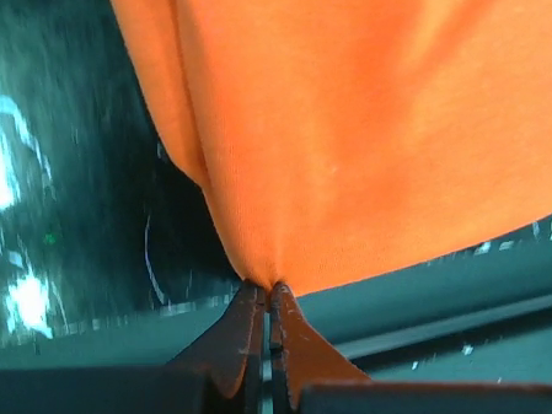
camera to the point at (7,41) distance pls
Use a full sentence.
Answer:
As far as I can tell, the point at (7,41) is 117mm from the camera.
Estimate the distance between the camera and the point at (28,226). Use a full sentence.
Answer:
The picture puts the point at (28,226) at a depth of 130mm.
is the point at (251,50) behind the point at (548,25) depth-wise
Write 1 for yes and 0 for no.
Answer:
0
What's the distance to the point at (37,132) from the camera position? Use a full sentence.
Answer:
The range from the camera to the point at (37,132) is 125mm.
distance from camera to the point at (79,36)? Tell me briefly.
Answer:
Measured from the camera, the point at (79,36) is 122mm away.
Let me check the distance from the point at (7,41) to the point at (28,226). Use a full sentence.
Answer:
From the point at (7,41) to the point at (28,226) it is 47mm.
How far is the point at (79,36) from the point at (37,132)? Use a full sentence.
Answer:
From the point at (79,36) to the point at (37,132) it is 27mm.
